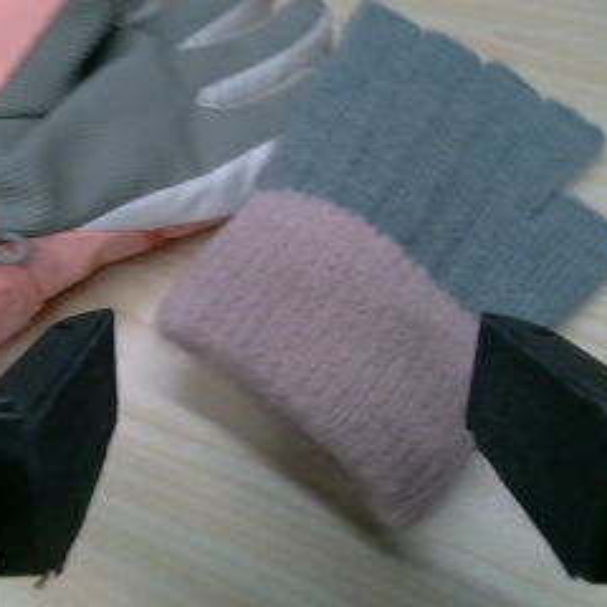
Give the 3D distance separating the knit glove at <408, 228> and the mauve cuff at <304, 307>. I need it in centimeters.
Straight line: 4.2 cm.
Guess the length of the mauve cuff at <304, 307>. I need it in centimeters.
Best guess, 8.1 cm.
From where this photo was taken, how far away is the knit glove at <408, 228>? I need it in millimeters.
Maybe 155 mm.
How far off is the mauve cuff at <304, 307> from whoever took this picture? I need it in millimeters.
Approximately 138 mm.
